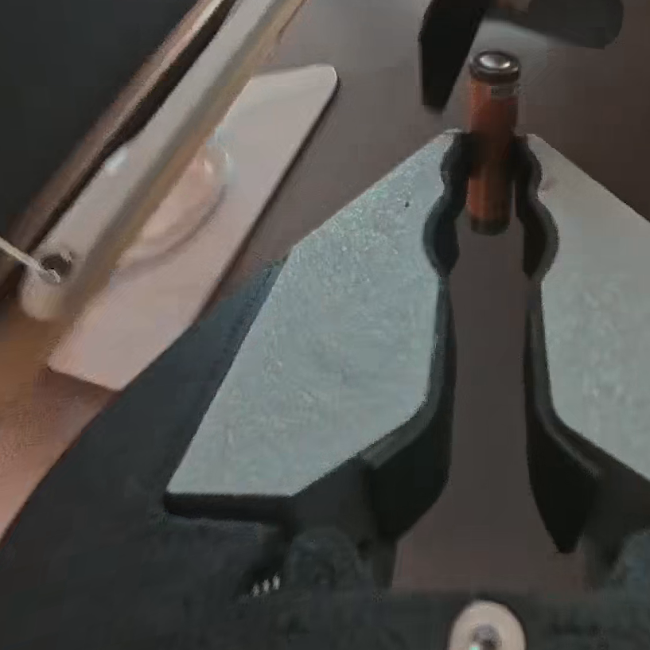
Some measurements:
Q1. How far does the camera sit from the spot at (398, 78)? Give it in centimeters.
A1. The spot at (398, 78) sits about 35.9 cm away.

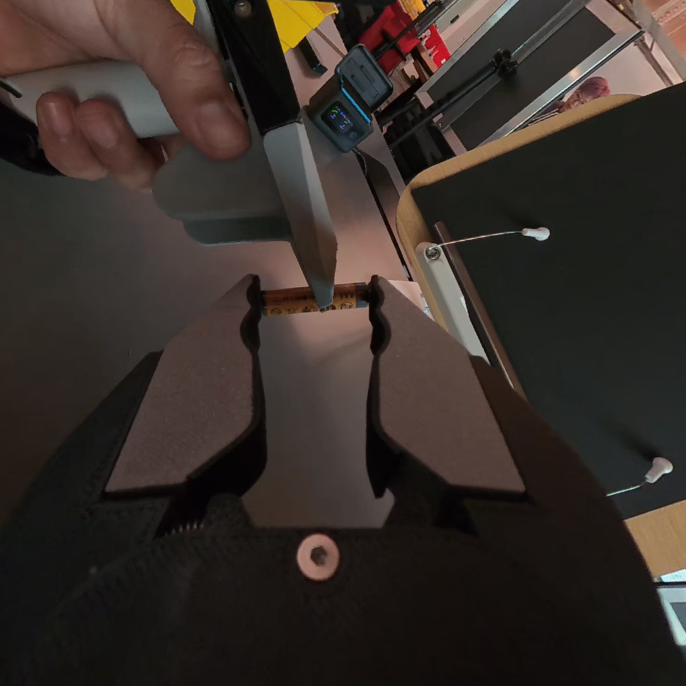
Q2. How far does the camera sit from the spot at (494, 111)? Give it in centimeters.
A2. The spot at (494, 111) sits about 67.8 cm away.

